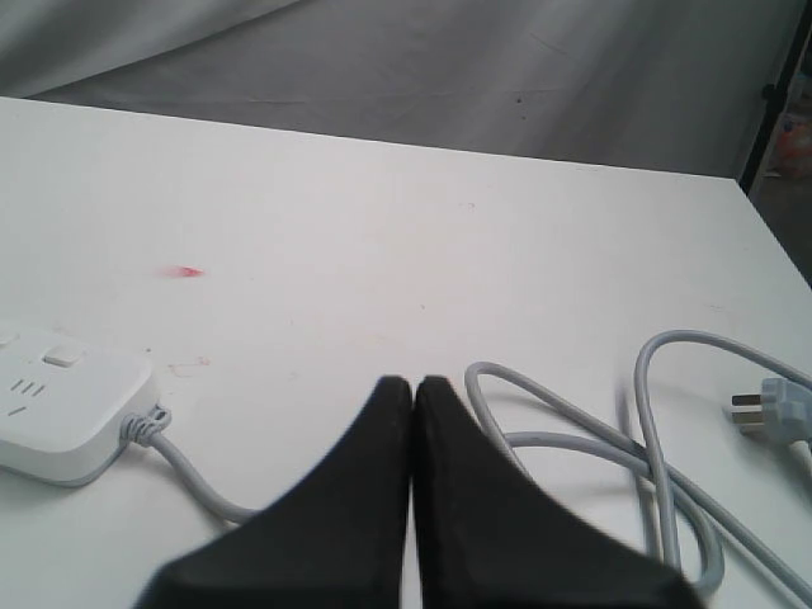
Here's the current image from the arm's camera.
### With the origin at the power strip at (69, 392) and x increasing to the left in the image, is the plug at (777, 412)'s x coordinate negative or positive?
negative

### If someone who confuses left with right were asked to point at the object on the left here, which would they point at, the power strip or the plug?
the plug

